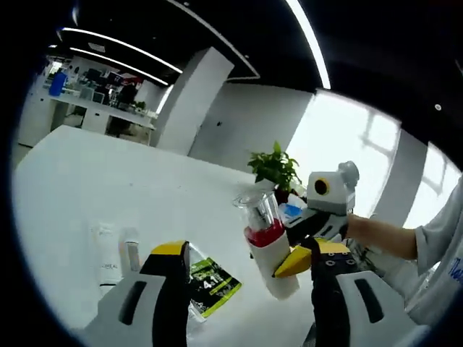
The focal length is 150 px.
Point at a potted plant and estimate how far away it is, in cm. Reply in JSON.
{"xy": [273, 166], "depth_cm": 101.0}
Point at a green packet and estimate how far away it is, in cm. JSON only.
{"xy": [213, 285], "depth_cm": 22.2}
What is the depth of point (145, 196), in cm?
37.5
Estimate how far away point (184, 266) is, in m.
0.08
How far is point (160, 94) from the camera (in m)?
4.25
